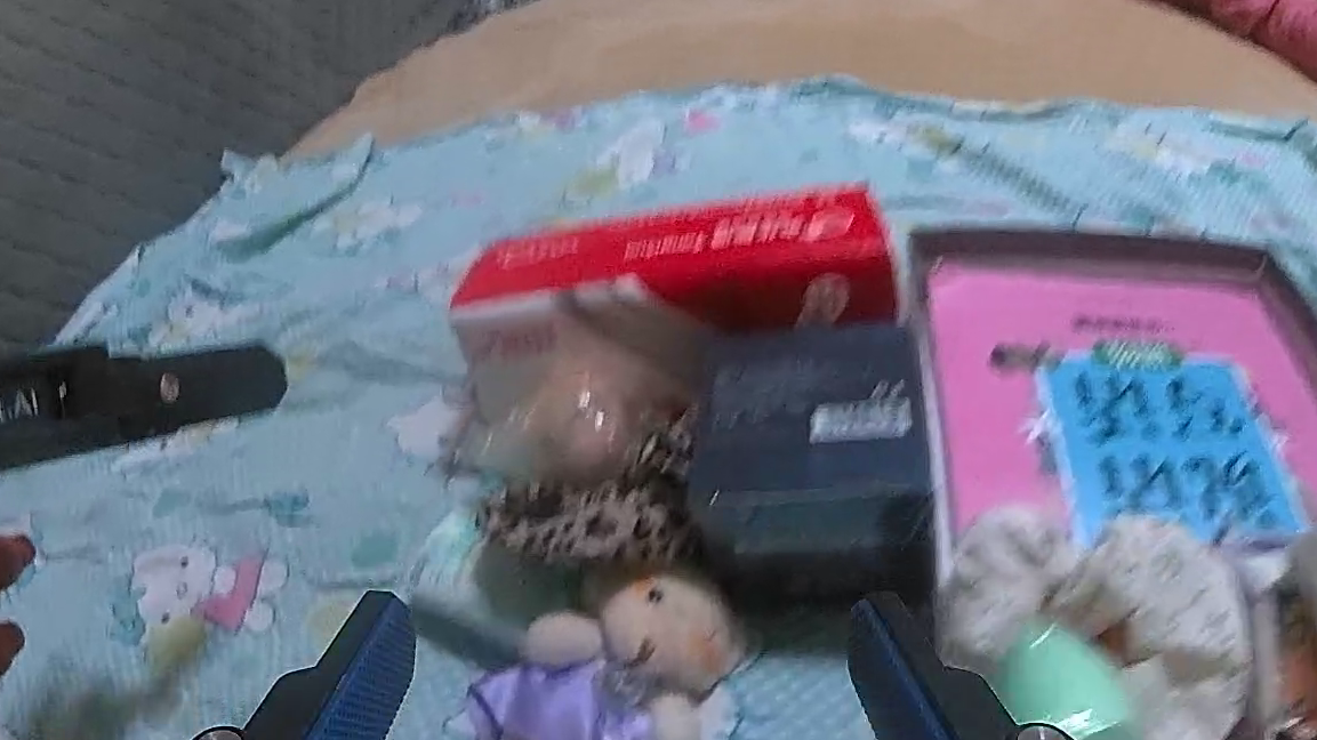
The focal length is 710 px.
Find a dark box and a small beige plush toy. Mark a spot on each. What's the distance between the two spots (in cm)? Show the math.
Dark box: at (811, 490), depth ≈ 20.0 cm
Small beige plush toy: at (589, 728), depth ≈ 19.5 cm
Gap in the image plane ≈ 9.6 cm
Depth gap = 20.0 - 19.5 = 0.5 cm
Total distance = √(gap in the image plane² + depth gap²) = √(9.6² + 0.5²) = 9.6 cm
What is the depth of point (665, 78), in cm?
66.6
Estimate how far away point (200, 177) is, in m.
0.73
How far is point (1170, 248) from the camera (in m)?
0.29
